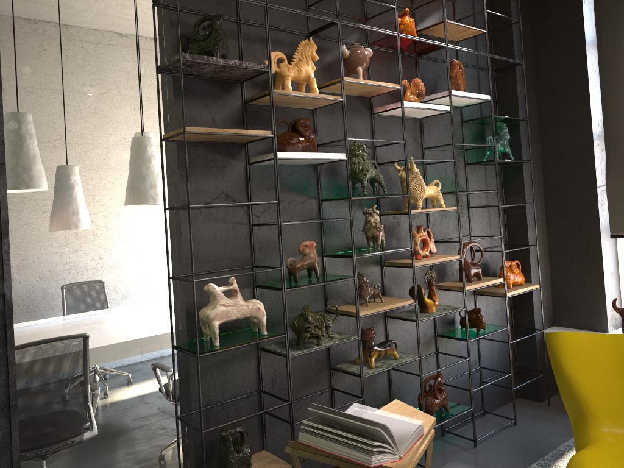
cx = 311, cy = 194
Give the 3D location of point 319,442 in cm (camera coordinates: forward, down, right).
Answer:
(238, 109, 3)

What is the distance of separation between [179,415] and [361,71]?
7.01 feet

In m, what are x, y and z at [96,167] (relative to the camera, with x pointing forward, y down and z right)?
(2.51, -0.13, -1.00)

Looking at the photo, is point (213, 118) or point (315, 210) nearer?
point (213, 118)

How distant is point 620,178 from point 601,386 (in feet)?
5.93

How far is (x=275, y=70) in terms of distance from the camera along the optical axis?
2933 millimetres

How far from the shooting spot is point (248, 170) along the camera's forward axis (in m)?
2.94

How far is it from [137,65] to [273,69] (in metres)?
0.71

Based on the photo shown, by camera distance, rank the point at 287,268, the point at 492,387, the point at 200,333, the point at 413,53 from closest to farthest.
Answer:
the point at 200,333, the point at 287,268, the point at 413,53, the point at 492,387

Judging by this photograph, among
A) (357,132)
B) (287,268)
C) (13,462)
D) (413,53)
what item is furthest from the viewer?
(413,53)

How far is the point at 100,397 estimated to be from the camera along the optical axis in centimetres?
246

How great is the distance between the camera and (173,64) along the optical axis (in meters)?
2.56

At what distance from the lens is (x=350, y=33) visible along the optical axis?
3.50 metres

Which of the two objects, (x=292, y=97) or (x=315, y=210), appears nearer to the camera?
(x=292, y=97)

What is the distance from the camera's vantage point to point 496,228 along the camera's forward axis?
14.5ft

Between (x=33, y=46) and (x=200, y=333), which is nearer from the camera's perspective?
(x=33, y=46)

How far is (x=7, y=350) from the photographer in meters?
2.22

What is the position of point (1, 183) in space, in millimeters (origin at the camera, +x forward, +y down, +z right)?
(2242, -47, -1292)

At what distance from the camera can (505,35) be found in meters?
4.47

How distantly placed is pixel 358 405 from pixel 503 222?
235 cm

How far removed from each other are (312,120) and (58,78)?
4.66 feet

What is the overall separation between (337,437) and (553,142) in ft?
10.6

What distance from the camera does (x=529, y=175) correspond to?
4.44 meters
